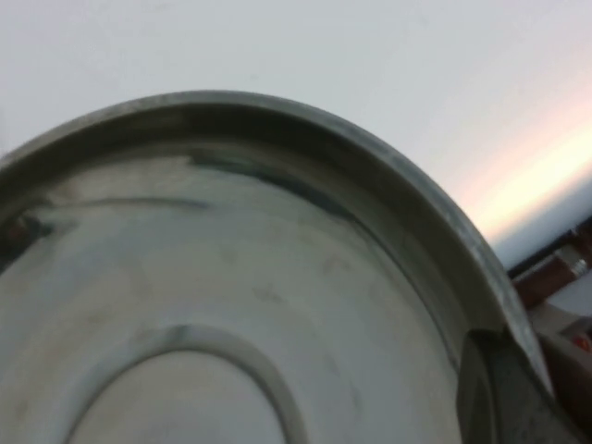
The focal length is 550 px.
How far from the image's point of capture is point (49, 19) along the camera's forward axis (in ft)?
0.970

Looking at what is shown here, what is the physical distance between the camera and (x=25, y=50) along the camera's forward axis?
0.299 metres

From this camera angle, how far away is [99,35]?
306 mm

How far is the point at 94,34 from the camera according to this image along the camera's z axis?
0.999ft

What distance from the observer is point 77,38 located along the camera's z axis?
0.303 meters

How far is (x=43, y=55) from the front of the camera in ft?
0.993

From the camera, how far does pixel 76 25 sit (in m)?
0.300
